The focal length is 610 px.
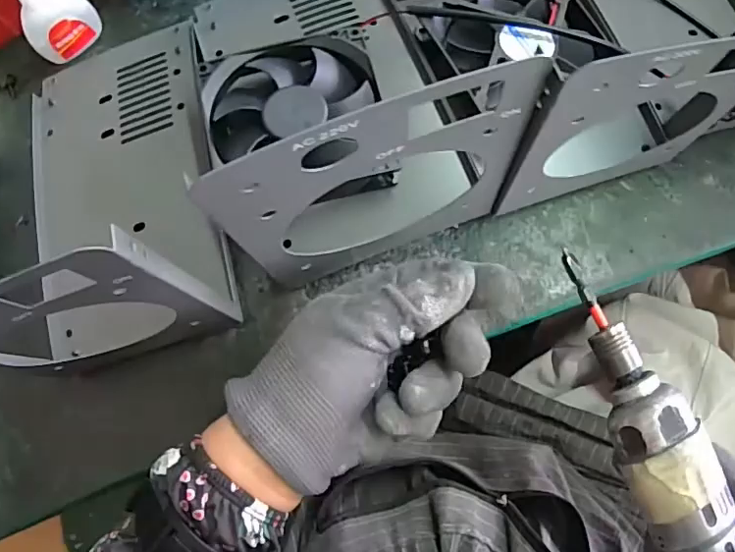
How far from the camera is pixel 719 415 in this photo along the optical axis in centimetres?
40.6

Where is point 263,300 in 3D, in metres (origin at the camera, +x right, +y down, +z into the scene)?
(-0.056, 0.012, 0.326)

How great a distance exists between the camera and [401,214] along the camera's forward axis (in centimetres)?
32.2

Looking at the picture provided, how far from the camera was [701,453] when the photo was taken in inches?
8.35

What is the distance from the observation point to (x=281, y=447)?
0.791ft

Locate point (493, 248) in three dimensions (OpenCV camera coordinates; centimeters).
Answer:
(6.8, -1.6, 32.6)

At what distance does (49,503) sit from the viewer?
1.040 ft

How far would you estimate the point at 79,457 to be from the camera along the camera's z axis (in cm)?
31.9

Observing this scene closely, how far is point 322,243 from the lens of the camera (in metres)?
0.320

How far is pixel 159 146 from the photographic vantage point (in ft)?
1.110

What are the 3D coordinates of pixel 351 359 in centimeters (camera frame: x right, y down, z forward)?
(-0.7, 3.4, 24.3)

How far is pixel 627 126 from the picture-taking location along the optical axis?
327 mm
